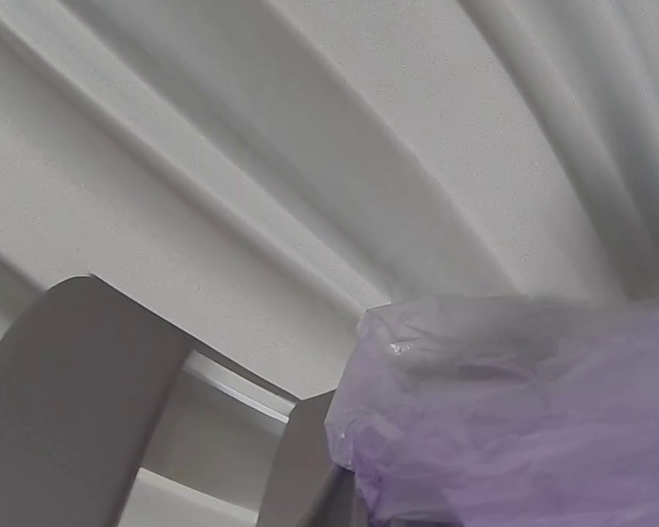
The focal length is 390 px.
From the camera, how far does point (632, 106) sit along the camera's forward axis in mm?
348

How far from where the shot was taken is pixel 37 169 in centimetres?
36.8

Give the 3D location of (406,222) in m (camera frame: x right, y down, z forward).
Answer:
(0.082, -0.044, 0.417)

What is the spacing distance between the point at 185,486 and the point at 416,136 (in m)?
0.579

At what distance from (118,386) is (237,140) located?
32.6 cm

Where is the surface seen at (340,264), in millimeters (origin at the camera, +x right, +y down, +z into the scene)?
(10, 1, 373)

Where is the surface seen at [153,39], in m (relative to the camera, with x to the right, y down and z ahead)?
(-0.145, -0.178, 0.278)

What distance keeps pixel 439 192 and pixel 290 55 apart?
230mm

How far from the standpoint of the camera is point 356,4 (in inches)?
12.53

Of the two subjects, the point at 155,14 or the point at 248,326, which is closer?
the point at 155,14

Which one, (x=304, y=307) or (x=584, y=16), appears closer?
(x=584, y=16)

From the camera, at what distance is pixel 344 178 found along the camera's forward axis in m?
0.375

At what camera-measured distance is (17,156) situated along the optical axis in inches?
14.00

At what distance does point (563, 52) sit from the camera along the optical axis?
1.198 feet

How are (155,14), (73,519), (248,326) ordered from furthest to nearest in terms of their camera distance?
1. (248,326)
2. (73,519)
3. (155,14)

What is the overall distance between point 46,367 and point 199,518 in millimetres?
432

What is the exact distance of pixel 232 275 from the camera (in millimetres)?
472

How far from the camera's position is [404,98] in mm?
382

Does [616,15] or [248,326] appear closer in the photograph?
[616,15]

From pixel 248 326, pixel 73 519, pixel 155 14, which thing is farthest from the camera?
pixel 248 326

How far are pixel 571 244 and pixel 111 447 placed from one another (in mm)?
606

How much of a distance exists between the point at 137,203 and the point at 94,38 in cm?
19.3

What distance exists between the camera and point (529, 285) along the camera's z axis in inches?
20.81
